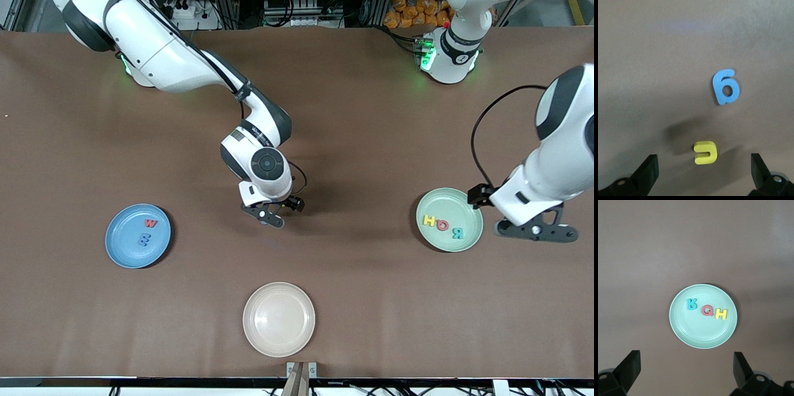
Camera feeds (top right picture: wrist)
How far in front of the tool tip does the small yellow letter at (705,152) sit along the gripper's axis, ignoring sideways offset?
1.1 cm
